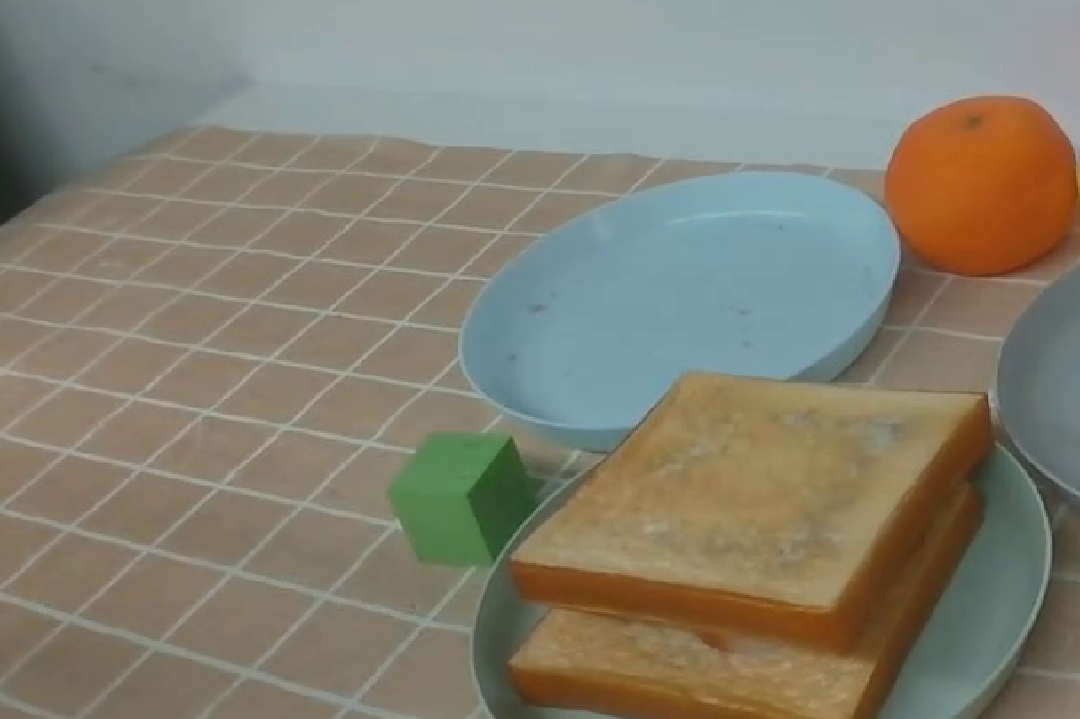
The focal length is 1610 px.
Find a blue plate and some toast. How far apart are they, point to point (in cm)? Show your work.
Blue plate: pixel (723, 276), depth ≈ 69.6 cm
Toast: pixel (770, 696), depth ≈ 46.7 cm
Gap across the image ≈ 14.3 cm
Depth gap = 69.6 - 46.7 = 22.9 cm
Total distance = √(gap across the image² + depth gap²) = √(14.3² + 22.9²) = 27.0 cm
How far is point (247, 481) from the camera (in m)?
0.659
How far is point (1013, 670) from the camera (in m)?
0.457
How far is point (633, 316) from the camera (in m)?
0.688
